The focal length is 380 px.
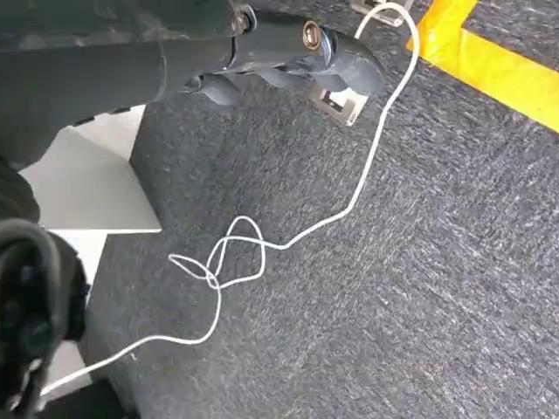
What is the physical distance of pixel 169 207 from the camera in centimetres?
121.8

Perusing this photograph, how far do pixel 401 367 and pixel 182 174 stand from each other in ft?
2.697

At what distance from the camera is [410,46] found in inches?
25.52

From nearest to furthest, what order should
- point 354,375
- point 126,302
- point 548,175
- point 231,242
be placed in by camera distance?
1. point 548,175
2. point 354,375
3. point 231,242
4. point 126,302

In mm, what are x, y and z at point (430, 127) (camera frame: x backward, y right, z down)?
(-603, 244, -134)

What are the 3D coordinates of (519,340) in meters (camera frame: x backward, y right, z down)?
(-0.523, 0.345, 0.188)

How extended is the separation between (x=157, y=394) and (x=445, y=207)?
3.971ft

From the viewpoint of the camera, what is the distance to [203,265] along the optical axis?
1.095m

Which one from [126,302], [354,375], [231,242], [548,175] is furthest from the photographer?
[126,302]

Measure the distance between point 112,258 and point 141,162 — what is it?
0.468 m

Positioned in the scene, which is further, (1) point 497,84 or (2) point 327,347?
(2) point 327,347

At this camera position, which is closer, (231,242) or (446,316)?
(446,316)

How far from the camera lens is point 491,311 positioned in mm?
548

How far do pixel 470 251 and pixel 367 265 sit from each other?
0.186 m

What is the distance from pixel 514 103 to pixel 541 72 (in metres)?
0.052

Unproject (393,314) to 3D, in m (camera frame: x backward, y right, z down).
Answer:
(-0.660, 0.203, 0.188)

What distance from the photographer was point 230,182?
0.989 metres

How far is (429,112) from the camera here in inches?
23.70

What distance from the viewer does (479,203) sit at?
55.6 centimetres

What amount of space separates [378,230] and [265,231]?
0.310 m

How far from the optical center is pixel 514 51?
0.539 metres

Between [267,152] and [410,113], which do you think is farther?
[267,152]

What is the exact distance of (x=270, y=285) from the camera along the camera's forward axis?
2.898ft
